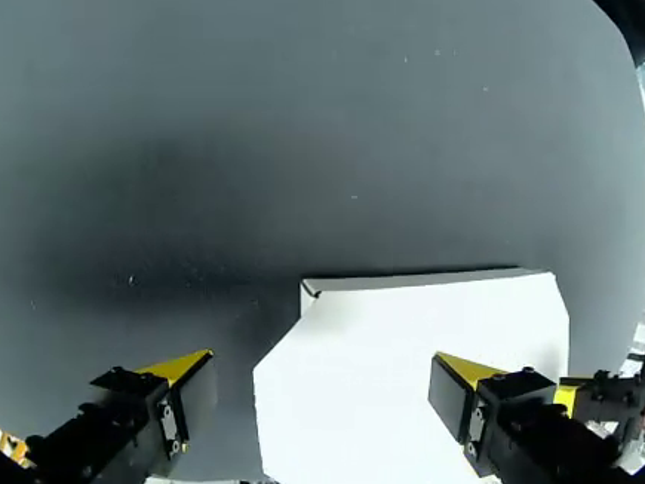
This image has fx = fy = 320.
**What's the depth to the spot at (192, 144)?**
17.9 centimeters

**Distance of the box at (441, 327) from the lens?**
17.9 centimeters

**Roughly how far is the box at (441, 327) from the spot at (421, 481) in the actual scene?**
11.8 centimeters

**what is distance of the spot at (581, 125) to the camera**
25.5 centimeters

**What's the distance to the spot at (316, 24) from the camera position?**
18.7 centimeters

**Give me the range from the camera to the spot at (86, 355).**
17.1 centimeters

